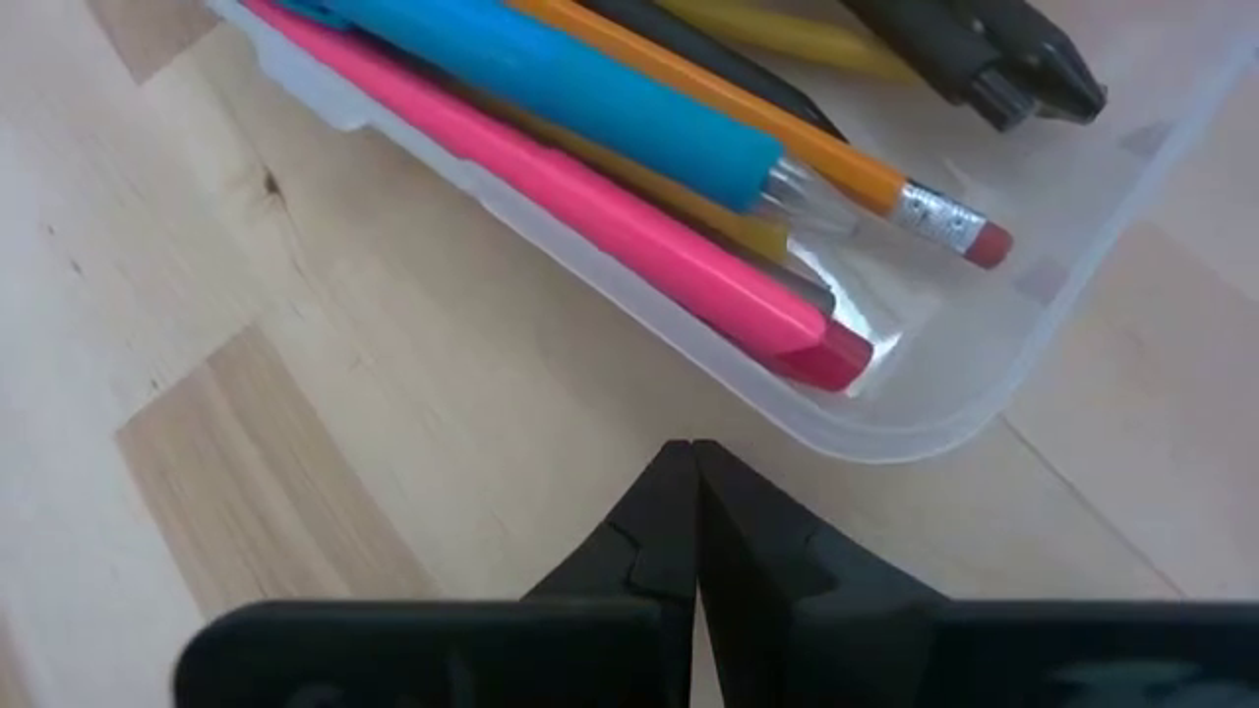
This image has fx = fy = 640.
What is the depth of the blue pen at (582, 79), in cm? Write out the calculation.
Physical size ≈ 1.2 cm
Opposite edges: (562, 124), (595, 52)
Size in the image = √((595 − 562)² + (124 − 52)²) = 79 px
Distance from the camera = focal length × physical size / size in the image = 640 × 1.2 / 79 = 9.7 cm
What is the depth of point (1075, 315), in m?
0.100
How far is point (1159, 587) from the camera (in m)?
0.091
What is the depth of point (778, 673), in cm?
6.3
